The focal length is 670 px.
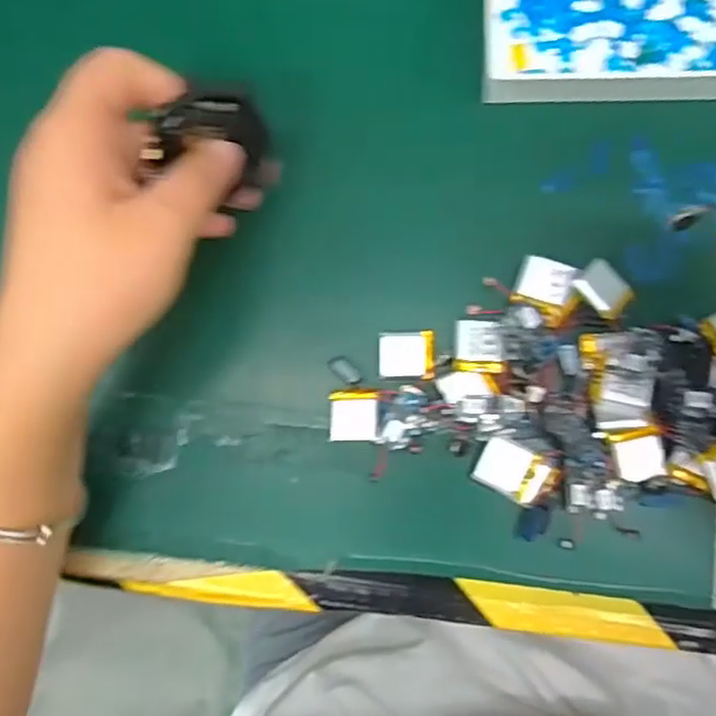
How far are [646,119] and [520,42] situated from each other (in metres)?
0.067

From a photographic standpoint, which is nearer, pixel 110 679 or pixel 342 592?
pixel 342 592

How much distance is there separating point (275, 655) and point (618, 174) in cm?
37.8

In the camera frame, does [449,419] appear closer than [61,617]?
Yes

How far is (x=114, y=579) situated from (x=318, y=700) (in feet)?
0.490

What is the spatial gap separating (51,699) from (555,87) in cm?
112.4

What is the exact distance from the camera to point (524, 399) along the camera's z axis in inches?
11.43

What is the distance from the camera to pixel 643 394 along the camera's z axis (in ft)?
0.909

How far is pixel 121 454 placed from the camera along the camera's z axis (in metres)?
0.309

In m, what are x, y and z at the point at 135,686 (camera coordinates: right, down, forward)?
(-0.351, 0.518, 1.056)

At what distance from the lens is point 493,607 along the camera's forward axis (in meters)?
0.289

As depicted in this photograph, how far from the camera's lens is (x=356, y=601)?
29.5 cm

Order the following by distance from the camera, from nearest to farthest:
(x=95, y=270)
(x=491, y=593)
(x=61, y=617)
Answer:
1. (x=95, y=270)
2. (x=491, y=593)
3. (x=61, y=617)

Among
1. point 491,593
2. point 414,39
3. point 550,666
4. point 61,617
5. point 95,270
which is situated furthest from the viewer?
point 61,617

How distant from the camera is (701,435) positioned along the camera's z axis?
277mm

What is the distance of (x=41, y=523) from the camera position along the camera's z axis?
24.5cm

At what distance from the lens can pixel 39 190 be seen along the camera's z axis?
22.8 cm

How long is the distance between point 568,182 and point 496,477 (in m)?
0.138

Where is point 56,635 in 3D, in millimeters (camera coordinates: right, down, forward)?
(-468, 432, 1042)

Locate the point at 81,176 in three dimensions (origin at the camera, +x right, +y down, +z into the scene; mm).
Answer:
(-94, -61, 227)

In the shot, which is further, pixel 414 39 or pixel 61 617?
pixel 61 617

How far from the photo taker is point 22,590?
25.7 cm

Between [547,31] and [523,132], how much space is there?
0.157 ft
